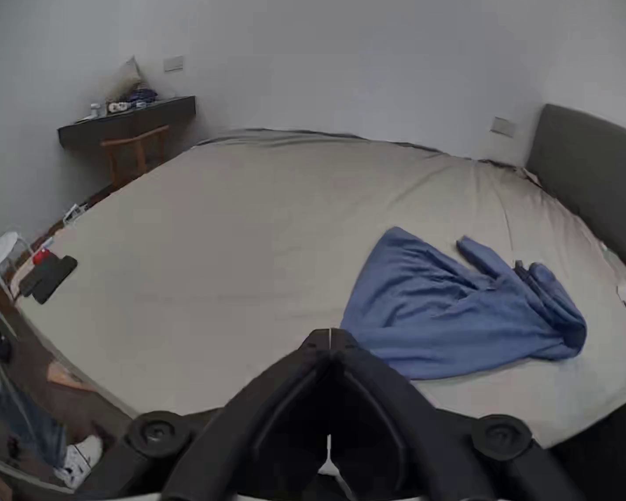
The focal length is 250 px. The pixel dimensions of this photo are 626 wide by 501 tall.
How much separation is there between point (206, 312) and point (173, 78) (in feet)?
5.777

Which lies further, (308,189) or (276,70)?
(276,70)

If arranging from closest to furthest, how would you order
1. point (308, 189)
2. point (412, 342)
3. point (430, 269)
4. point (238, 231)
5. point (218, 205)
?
point (412, 342)
point (430, 269)
point (238, 231)
point (218, 205)
point (308, 189)

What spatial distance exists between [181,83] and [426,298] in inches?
74.46

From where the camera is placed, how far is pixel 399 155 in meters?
1.146

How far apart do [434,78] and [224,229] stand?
53.48 inches

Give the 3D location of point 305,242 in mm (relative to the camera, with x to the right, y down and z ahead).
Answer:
(-16, -18, 567)

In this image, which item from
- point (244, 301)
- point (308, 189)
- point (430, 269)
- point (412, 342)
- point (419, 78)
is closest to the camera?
point (412, 342)

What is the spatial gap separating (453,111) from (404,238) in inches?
44.53

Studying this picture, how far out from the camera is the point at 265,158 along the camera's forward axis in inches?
39.67

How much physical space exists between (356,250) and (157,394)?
18.40 inches

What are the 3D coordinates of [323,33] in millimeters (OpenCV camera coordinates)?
(34, -1190, 1030)

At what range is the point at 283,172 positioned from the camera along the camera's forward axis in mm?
886

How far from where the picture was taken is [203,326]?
0.383 m

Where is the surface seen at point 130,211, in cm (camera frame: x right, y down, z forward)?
(-57.7, -10.7, 65.3)

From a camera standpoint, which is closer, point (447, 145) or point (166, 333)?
point (166, 333)

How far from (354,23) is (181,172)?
1.186 metres

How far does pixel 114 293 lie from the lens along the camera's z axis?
411 mm

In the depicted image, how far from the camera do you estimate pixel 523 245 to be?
576 millimetres

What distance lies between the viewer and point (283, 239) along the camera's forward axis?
22.60 inches

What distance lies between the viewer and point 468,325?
38.2 cm

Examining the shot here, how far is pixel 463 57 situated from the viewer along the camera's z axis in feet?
3.069
